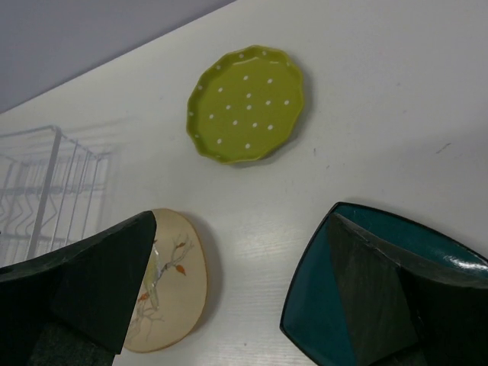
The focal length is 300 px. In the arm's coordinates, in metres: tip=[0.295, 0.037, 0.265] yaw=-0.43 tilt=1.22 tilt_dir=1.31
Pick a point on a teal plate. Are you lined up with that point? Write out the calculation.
Teal plate: pixel (316, 321)
Spot straight below the gripper: (333, 253)
Error right in the picture ~ -0.021 m
Error up in the picture ~ -0.076 m
Picture right, in the arm's axes = (cos(yaw), sin(yaw)) = (cos(-0.43), sin(-0.43)) = (0.909, -0.417)
Picture up, in the arm's axes = (-sin(yaw), cos(yaw)) = (0.417, 0.909)
Move = error right * picture right + error up * picture up = -0.021 * (0.909, -0.417) + (-0.076) * (0.417, 0.909) = (-0.051, -0.060) m
Target = tip + move = (0.295, 0.037) + (-0.051, -0.060) = (0.244, -0.023) m
Distance to move = sqrt((-0.051)**2 + (-0.060)**2) = 0.079 m
Lined up (within 0.02 m)? 0.079 >= 0.02, so no
